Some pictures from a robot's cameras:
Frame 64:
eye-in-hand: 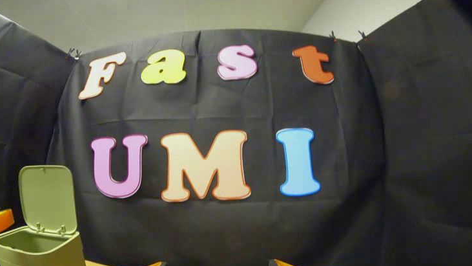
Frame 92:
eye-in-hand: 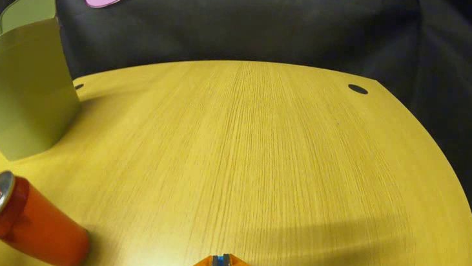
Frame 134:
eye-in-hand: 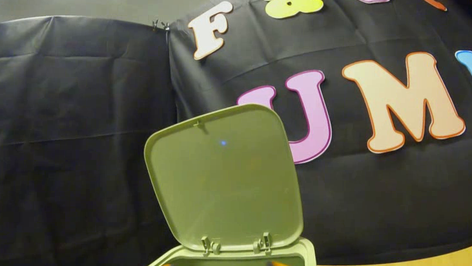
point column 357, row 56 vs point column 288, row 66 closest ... point column 357, row 56
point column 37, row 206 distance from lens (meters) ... 0.56
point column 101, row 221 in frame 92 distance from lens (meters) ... 0.17
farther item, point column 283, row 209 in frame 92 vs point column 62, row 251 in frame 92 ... point column 283, row 209 in frame 92
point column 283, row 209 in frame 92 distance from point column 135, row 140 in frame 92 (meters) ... 0.24
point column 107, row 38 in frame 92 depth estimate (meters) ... 0.72
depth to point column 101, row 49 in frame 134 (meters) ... 0.92
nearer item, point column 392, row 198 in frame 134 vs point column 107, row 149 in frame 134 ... point column 392, row 198 in frame 134
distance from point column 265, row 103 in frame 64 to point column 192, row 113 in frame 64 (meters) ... 0.33
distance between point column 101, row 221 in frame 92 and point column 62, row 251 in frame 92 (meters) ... 0.07
